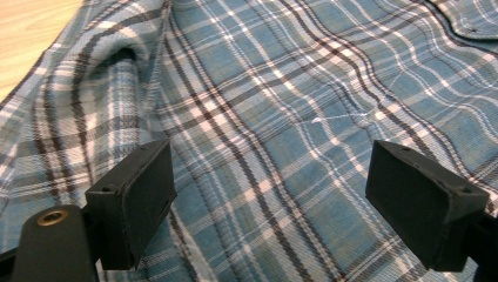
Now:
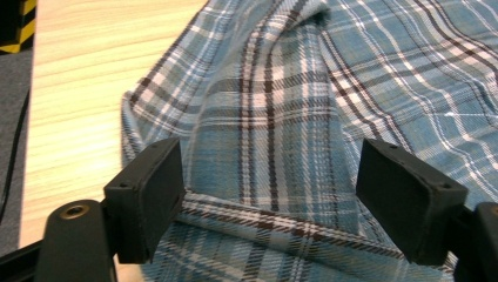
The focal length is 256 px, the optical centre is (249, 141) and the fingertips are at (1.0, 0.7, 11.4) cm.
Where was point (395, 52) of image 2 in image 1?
[264, 61]
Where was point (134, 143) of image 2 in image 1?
out of view
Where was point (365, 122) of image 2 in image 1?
[229, 146]
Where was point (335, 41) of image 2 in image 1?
[202, 60]
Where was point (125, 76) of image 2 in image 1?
out of view
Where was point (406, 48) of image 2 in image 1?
[276, 56]
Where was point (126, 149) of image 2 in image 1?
out of view
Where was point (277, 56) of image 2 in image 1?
[89, 103]
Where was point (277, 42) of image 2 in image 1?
[83, 88]
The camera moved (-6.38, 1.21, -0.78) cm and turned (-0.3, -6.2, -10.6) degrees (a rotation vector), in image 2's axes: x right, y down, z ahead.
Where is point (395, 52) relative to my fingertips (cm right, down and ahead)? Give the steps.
In image 1: (264, 61)
Lens distortion: small
Without the rotation = (264, 61) rotated by (0.3, 6.2, 10.6) degrees = (307, 65)
Shift in x = 307 - 395 = -88 px
Pixels from centre = 307 - 249 = 58 px
Depth = (focal length × move right - pixels from centre × move ahead) / shift = (256 × (-6.38) - 58 × (-0.78)) / (-88) = (-1633.28 - (-45.24)) / (-88) = -1588.04 / (-88) = 18.0 cm
Right of the camera = (x - centre x) × depth / focal length = (395 - 249) × 18.0 / 256 = 10.3 cm
Down from the camera = (y - centre y) × depth / focal length = (52 - 141) × 18.0 / 256 = -6.3 cm
From the fingertips = (right, down, depth) - fingertips = (10.3, -6.3, 18.0) - (1.0, 0.7, 11.4) = (9.3, -7.0, 6.6) cm
Is that point where the fingertips would close? no
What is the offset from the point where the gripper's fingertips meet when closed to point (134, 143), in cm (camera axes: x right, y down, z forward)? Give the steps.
In image 1: out of view, so can't triangulate
Estimated depth ≈ 11.5 cm
Right of the camera = (x - centre x) × depth / focal length = (134 - 249) × 11.5 / 256 = -5.2 cm
Down from the camera = (y - centre y) × depth / focal length = (143 - 141) × 11.5 / 256 = 0.1 cm
From the fingertips = (right, down, depth) - fingertips = (-5.2, 0.1, 11.5) - (1.0, 0.7, 11.4) = (-6.2, -0.6, 0.1) cm
Is that point where the fingertips would close? no
